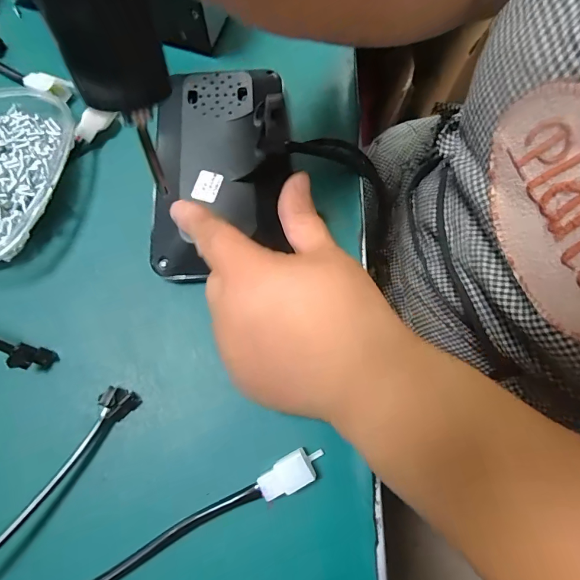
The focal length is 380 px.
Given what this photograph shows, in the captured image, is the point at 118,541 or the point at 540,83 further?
the point at 118,541

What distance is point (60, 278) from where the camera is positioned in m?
0.253

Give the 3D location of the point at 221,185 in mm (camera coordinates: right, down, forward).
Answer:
(-43, -66, 242)

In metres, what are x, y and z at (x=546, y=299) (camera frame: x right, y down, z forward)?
(0.136, 0.005, 0.203)

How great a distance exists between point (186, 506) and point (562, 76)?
283 mm

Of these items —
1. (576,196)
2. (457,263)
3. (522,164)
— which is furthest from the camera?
(457,263)

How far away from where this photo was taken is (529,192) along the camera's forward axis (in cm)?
20.2

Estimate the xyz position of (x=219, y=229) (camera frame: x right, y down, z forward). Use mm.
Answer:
(-36, -31, 199)

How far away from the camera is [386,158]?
49.6 centimetres

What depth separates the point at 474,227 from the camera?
0.269 metres

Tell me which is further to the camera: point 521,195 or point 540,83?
point 521,195

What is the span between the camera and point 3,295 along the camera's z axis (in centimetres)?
24.6

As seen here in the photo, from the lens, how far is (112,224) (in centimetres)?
26.8

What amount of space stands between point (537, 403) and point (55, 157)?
38.6 centimetres

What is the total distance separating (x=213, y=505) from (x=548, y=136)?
256mm

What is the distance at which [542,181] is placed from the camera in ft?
0.633

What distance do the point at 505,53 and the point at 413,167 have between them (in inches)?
8.70

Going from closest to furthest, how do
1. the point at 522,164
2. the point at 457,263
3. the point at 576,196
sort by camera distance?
1. the point at 576,196
2. the point at 522,164
3. the point at 457,263

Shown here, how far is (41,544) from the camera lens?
8.27 inches

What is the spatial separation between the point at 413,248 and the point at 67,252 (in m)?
0.276

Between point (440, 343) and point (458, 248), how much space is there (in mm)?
100

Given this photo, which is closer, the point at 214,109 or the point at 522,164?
the point at 522,164

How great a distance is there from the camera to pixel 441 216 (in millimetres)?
301
